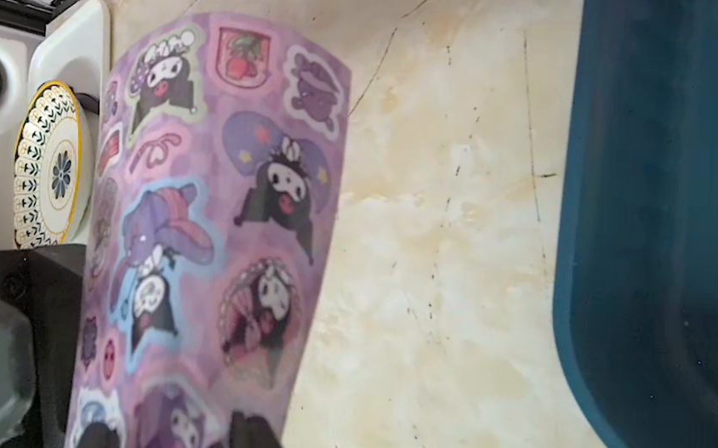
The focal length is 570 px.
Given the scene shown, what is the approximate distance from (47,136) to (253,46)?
0.637 metres

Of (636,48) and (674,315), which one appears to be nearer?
(636,48)

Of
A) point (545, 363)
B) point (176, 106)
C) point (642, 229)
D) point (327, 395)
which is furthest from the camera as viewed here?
point (327, 395)

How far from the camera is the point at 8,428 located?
10.7cm

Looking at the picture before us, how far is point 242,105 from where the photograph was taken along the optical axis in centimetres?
10.3

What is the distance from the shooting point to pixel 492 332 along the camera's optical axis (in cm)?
32.0

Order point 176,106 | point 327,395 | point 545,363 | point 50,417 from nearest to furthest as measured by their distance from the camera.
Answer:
1. point 176,106
2. point 50,417
3. point 545,363
4. point 327,395

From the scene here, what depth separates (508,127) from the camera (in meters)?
0.317

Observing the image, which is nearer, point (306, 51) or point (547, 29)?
point (306, 51)

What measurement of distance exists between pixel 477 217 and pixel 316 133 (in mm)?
222

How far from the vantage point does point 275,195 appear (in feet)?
0.337

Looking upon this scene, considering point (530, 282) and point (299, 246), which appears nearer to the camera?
point (299, 246)

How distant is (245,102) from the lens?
0.103 m

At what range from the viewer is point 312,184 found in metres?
0.110

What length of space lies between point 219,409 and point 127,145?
0.045 m

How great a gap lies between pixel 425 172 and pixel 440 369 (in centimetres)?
9.5

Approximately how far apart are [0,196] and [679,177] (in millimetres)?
256

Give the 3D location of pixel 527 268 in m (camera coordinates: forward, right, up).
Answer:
(0.311, 0.072, -0.016)

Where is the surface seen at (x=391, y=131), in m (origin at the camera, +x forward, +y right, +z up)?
(0.356, 0.016, 0.052)

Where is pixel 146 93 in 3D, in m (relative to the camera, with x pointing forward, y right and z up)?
(0.099, -0.039, 0.022)

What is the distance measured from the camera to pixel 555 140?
0.304m

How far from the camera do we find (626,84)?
0.794ft

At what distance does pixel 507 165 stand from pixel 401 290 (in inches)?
3.34
